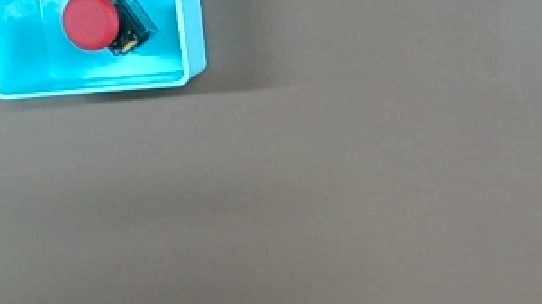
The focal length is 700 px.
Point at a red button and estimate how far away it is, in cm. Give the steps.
Pixel: (89, 15)
Edge pixels: (63, 20), (119, 20)
Size in pixels = 119 − 63 = 56 px
Real size ≈ 3.7 cm
Depth = focal length × real size / size in pixels = 700 × 3.7 / 56 = 46.2 cm
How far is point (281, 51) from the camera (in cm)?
52.7
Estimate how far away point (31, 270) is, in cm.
59.0
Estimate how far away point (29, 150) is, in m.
0.566
